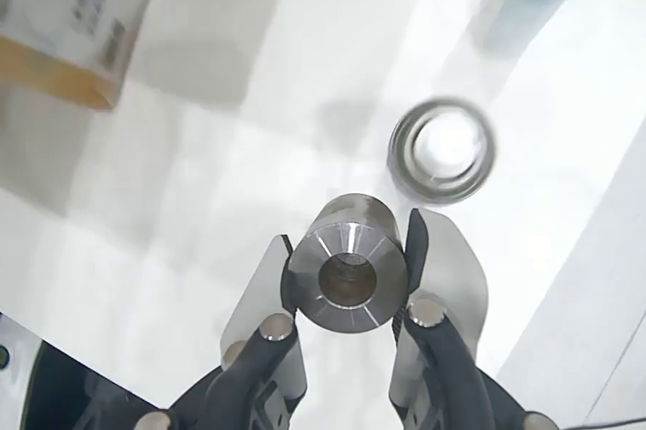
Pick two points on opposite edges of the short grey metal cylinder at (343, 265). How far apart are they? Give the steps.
Physical size ≈ 3.2 cm
Opposite edges: (293, 277), (402, 252)
Size in the image = √((402 − 293)² + (277 − 252)²) = 112 px
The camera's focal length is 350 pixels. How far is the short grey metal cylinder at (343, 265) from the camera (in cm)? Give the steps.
Distance from the camera = focal length × physical size / size in the image = 350 × 3.2 / 112 = 10.0 cm
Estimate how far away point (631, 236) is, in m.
0.76
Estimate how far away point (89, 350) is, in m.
0.28
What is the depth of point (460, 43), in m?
0.22
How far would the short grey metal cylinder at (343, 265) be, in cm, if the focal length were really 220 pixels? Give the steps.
Distance from the camera = focal length × physical size / size in the image = 220 × 3.2 / 112 = 6.3 cm
